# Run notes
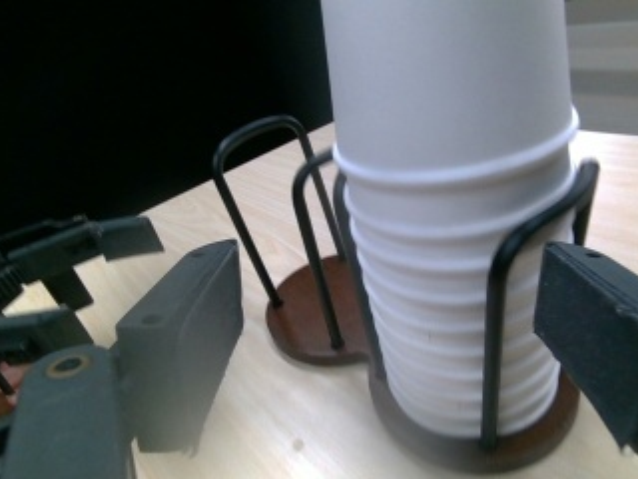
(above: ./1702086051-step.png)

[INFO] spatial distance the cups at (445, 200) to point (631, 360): 81 millimeters
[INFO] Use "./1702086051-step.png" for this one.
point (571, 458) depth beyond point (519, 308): 31 millimeters
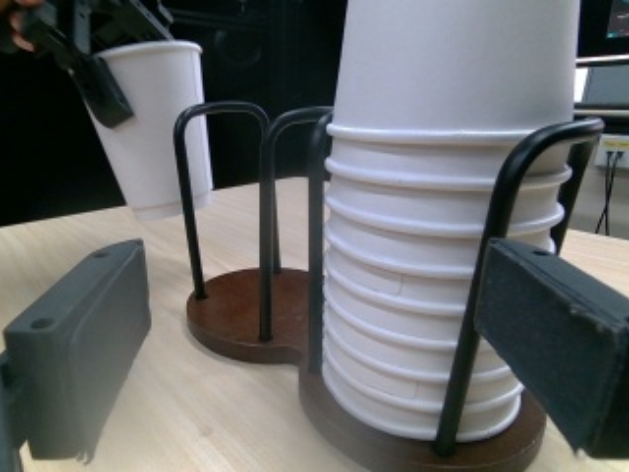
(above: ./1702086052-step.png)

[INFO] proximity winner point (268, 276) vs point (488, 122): Point (488, 122)
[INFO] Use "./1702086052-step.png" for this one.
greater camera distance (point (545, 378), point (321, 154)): Point (321, 154)
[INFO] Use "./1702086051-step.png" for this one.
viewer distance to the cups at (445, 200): 133 millimeters
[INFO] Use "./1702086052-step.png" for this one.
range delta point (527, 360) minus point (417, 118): -47 millimeters
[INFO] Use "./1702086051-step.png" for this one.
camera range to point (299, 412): 242 millimeters
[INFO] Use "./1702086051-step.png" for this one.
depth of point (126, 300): 388 millimeters
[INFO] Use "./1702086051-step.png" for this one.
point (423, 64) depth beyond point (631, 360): 58 millimeters
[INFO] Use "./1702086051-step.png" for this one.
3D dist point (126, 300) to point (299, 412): 218 millimeters
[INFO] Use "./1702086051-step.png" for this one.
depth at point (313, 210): 445 millimeters
